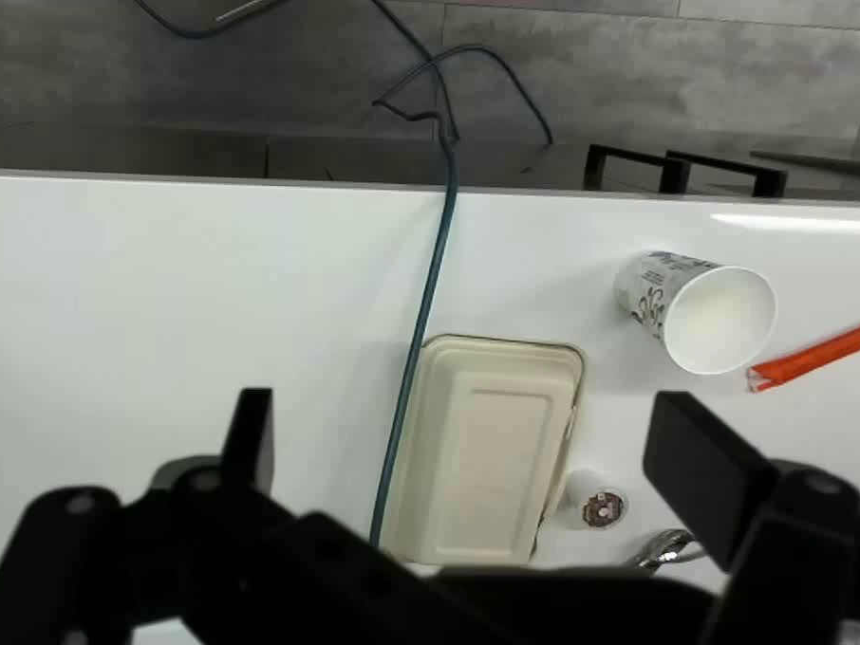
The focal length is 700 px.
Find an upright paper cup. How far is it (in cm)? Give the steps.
Position in the image: (722, 319)
Edges: (680, 368), (703, 260)
Apparent span = sqrt((703 - 680)^2 + (368 - 260)^2) = 110 px
Actual span ≈ 8.4 cm
Distance = focal length * actual span / apparent span = 700 * 8.4 / 110 = 53.5 cm
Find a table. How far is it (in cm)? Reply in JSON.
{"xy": [96, 314], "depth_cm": 59.9}
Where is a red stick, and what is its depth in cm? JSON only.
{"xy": [846, 343], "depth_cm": 66.2}
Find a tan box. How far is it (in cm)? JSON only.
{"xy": [494, 465], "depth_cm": 59.5}
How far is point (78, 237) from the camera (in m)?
0.576
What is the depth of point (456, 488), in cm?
60.0
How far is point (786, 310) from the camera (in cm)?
64.6
